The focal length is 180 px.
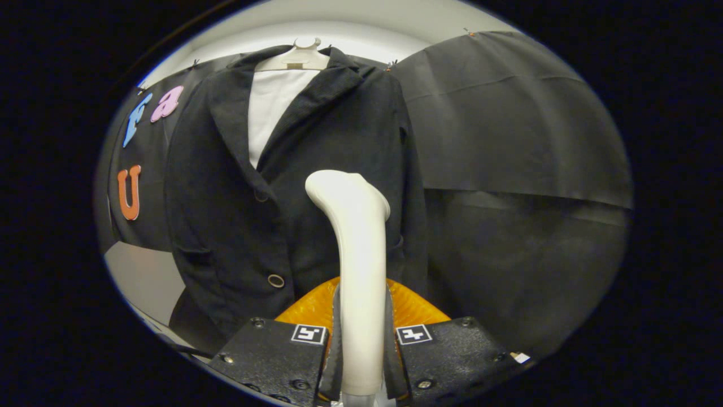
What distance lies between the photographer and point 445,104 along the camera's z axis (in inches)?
17.20

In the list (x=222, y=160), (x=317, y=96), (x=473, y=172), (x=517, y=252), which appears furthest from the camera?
(x=473, y=172)

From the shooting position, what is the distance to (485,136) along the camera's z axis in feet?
1.19

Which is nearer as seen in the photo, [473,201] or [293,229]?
[293,229]

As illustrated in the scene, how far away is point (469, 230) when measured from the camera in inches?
17.38

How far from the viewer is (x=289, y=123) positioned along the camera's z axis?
0.554 feet

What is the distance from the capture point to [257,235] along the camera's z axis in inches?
7.03

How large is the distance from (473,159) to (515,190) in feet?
0.49

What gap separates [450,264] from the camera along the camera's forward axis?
0.49 metres

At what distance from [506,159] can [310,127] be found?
42.9 centimetres

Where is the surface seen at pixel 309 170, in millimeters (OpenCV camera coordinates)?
(-65, -48, 197)

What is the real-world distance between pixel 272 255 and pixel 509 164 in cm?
50.5

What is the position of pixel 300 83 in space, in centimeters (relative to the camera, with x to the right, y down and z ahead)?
(-9.0, -19.1, 17.6)

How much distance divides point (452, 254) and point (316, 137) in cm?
50.0

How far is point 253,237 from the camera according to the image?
17.7cm

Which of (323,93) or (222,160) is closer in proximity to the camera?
(222,160)

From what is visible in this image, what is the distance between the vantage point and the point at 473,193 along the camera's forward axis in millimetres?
425

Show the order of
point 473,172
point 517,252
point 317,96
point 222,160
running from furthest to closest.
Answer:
point 473,172 > point 517,252 > point 317,96 > point 222,160

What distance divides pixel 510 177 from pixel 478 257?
0.26 metres

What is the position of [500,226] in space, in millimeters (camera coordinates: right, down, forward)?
(334, 54, 360)

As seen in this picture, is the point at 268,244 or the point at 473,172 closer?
the point at 268,244

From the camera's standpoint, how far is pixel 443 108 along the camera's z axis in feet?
1.47

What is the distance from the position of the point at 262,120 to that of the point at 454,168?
475mm
